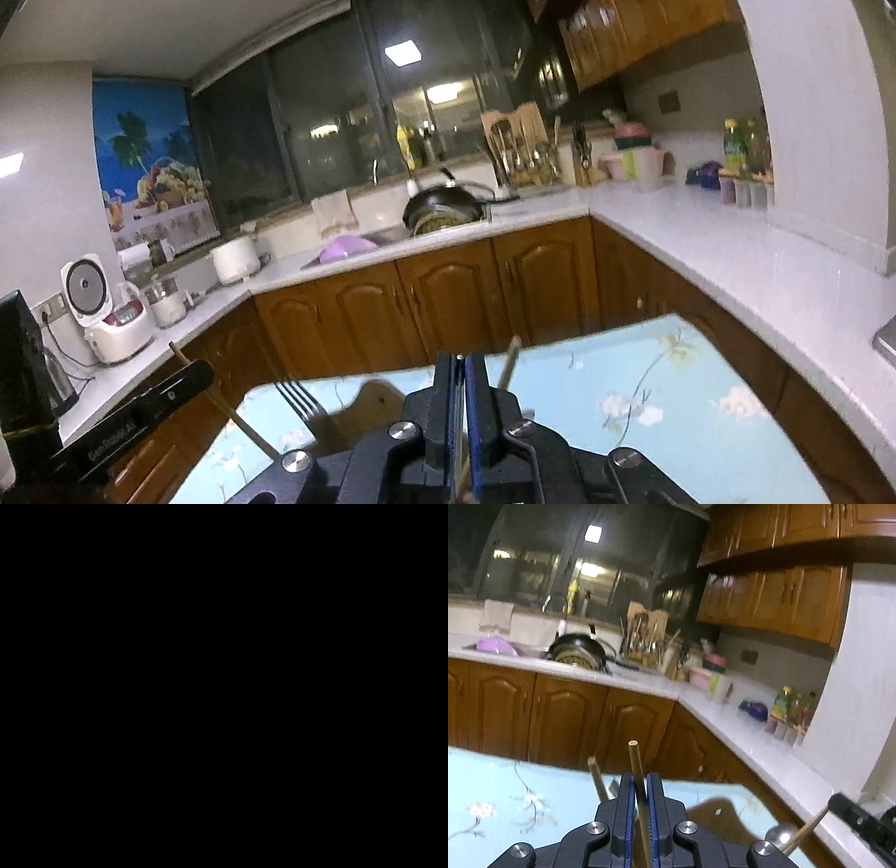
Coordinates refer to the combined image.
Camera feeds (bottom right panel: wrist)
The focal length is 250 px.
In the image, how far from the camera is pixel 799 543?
35.50 inches

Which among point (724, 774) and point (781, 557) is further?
point (781, 557)

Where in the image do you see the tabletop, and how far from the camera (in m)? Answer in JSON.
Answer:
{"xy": [450, 827], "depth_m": 0.186}

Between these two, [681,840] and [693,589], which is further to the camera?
[693,589]

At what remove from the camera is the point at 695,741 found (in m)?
1.088

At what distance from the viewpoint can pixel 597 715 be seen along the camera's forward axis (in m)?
1.095

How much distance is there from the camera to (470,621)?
1267mm

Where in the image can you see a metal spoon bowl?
[781,833]

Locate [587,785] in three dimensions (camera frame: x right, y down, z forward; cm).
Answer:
(-14.5, 17.3, 39.4)

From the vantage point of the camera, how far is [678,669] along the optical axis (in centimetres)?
166.7

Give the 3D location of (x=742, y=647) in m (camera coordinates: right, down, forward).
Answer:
(0.521, -0.287, 1.795)

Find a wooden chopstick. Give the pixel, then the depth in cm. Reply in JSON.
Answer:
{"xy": [639, 784], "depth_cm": 10.7}

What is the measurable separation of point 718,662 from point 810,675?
78.0 cm

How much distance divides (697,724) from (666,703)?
190 mm

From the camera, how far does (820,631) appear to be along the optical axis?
0.868 metres

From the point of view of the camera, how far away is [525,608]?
4.676 feet

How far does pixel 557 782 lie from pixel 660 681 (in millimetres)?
1114

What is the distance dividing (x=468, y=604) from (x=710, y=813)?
187.2cm

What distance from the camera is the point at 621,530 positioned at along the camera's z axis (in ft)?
5.653

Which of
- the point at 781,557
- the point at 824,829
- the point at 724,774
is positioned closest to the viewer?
the point at 824,829
